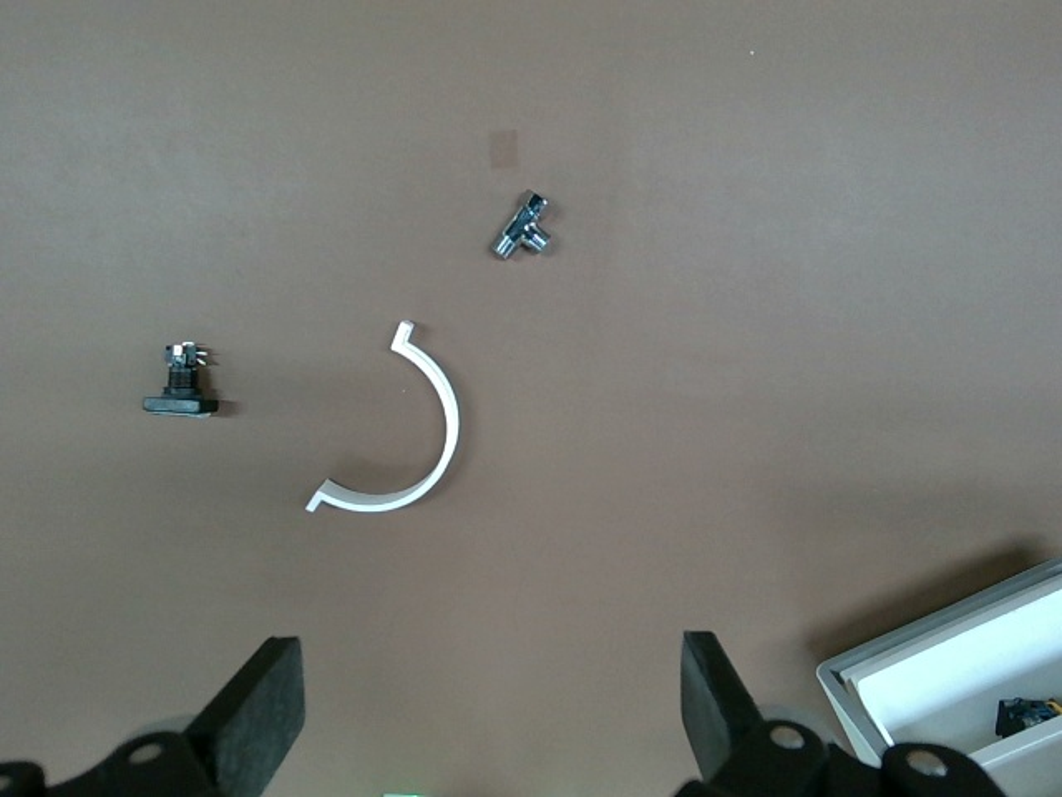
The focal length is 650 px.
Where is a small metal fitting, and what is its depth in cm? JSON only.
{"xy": [526, 229], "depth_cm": 53.3}
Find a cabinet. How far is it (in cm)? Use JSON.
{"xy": [930, 666], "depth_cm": 52.3}
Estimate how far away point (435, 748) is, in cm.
65.3
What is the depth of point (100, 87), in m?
0.529
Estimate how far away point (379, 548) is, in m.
0.610
